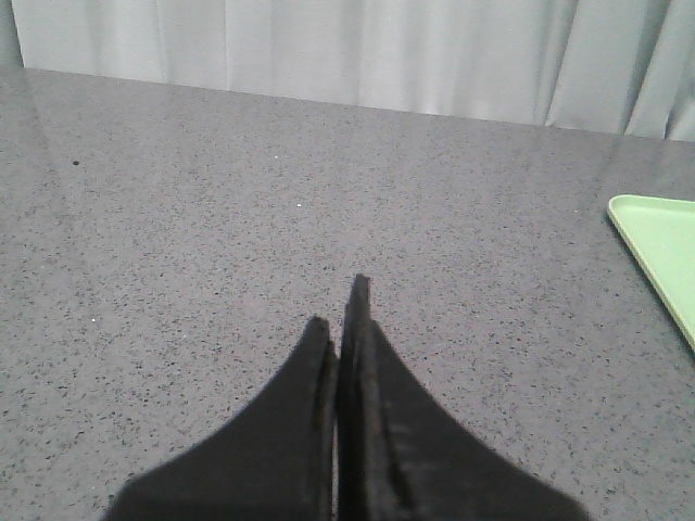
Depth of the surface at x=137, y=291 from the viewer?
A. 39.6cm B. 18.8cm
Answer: A. 39.6cm
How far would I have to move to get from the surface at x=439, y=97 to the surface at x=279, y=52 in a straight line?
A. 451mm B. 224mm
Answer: B. 224mm
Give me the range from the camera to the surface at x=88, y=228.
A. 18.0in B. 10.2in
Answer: A. 18.0in
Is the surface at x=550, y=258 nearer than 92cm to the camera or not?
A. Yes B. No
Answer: A. Yes
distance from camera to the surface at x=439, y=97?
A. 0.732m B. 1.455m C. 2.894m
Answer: A. 0.732m
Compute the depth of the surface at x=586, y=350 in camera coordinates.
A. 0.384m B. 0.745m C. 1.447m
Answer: A. 0.384m
